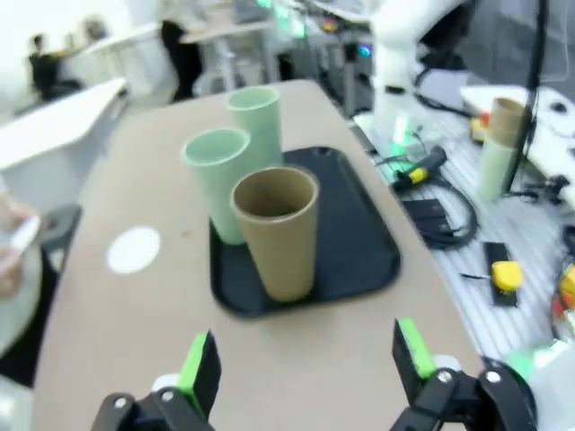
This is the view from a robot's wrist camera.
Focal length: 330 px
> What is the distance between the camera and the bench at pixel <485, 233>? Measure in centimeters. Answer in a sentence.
The distance from the camera to the bench at pixel <485, 233> is 63.4 centimeters.
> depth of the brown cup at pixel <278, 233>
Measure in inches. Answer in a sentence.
The brown cup at pixel <278, 233> lies at roughly 12.0 inches from the camera.
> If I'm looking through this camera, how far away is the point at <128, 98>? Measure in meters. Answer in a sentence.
The distance from the camera to the point at <128, 98> is 3.384 meters.
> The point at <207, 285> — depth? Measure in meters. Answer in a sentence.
The point at <207, 285> sits 0.443 meters from the camera.
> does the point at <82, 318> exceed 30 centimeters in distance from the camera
yes
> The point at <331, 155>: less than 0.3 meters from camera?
no
